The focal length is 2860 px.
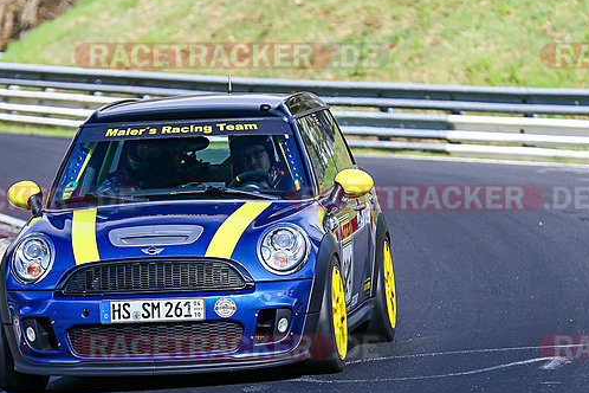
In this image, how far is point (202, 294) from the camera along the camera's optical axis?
48.1 ft

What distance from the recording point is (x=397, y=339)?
1786cm

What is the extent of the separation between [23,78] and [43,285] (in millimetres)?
35521

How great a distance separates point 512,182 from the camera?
1366 inches

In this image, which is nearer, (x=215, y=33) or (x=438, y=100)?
(x=438, y=100)

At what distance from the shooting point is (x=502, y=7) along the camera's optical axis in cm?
5885

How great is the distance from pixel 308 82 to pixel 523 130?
14.8ft

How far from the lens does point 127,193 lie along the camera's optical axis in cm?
1669

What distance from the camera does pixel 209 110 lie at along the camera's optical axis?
17.4m

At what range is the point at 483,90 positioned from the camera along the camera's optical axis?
1638 inches

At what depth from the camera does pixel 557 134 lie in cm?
4090

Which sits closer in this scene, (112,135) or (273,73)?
(112,135)

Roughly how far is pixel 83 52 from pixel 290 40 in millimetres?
7575

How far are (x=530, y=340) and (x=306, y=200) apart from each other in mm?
1874

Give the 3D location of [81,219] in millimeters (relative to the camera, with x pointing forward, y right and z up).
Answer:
(15858, -1187, -128)

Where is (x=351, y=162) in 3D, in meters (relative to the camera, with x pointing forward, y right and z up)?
(19.36, 0.39, 0.23)

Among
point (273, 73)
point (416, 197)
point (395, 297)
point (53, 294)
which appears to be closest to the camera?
point (53, 294)

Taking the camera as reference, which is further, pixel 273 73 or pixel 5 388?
pixel 273 73

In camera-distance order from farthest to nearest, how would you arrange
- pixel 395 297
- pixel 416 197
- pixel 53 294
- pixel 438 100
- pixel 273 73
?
pixel 273 73, pixel 438 100, pixel 416 197, pixel 395 297, pixel 53 294

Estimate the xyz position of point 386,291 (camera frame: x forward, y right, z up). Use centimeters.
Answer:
(1803, 58, -60)

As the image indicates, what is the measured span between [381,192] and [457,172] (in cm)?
392

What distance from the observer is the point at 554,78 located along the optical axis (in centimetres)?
5231

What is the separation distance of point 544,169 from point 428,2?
24.3 meters
